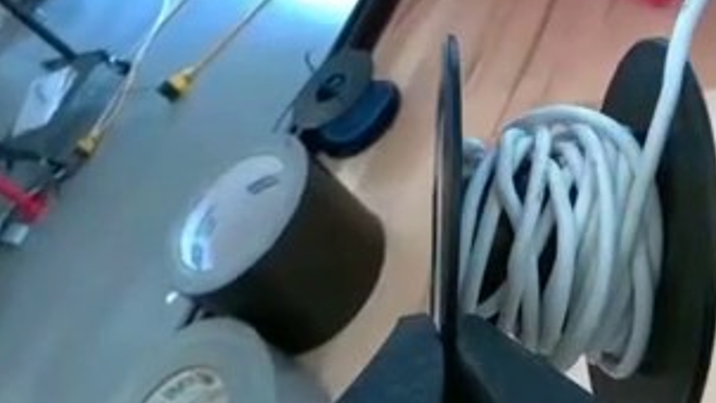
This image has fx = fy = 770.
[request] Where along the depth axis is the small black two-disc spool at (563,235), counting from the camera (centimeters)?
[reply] About 12.2 cm from the camera.
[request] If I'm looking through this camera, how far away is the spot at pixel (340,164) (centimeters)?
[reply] 52.3 cm from the camera.
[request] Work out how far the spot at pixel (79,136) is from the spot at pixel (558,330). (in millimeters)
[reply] Looks like 3247 mm.
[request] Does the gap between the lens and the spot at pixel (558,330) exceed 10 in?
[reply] no
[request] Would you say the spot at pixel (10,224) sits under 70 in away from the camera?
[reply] no
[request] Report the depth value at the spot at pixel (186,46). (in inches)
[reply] 124.0 in.
